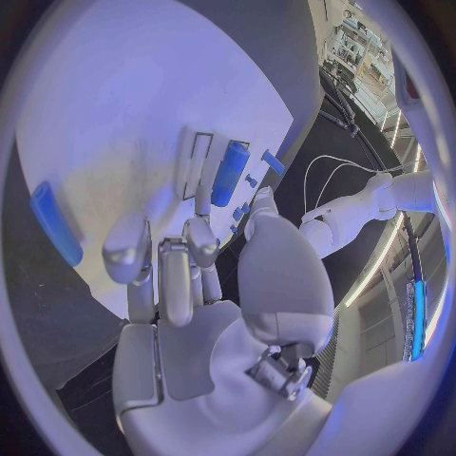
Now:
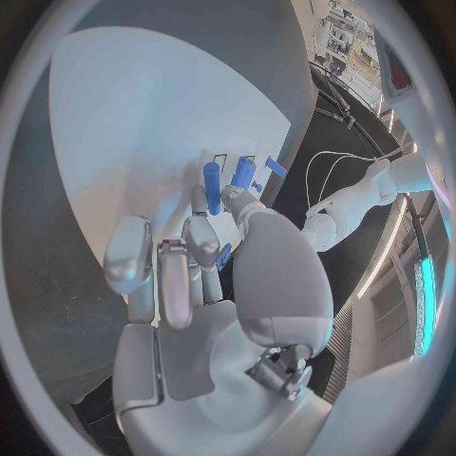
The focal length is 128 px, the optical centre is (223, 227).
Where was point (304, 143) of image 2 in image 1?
[305, 145]
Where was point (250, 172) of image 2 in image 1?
[242, 160]
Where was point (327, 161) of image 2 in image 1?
[327, 166]
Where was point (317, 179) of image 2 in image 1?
[316, 182]
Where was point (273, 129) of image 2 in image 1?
[273, 120]
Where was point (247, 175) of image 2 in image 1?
[238, 163]
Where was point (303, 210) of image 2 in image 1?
[299, 214]
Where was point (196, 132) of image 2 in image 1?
[173, 102]
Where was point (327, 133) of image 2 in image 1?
[330, 138]
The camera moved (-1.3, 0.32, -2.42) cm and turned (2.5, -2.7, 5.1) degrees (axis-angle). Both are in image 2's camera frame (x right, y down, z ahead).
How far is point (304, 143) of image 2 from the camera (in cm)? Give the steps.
Match in image 1: (305, 145)
Lens distortion: too large to triangulate
Estimated depth ≈ 53.5 cm
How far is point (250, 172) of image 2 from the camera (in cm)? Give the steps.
Match in image 1: (242, 160)
Lens distortion: too large to triangulate
Estimated depth ≈ 14.9 cm
